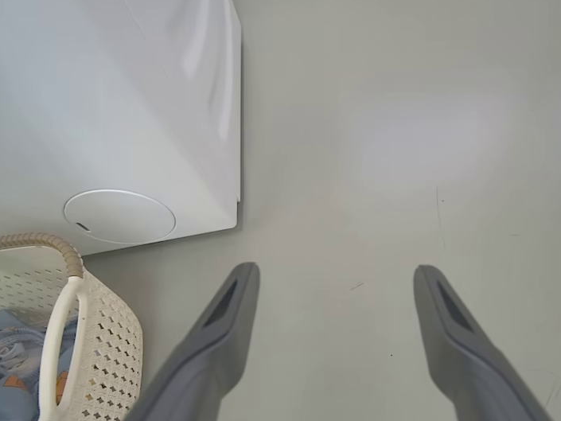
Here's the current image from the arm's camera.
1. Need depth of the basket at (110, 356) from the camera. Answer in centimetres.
Looks like 35.0 cm.
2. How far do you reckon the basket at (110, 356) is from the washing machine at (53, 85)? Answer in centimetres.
approx 21.8 cm
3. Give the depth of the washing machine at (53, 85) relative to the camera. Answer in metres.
The camera is 0.280 m from the washing machine at (53, 85).
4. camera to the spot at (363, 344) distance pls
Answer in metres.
Close to 0.371 m.
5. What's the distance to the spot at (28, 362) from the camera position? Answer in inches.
Looks like 15.0 in.
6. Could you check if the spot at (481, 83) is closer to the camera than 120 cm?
Yep
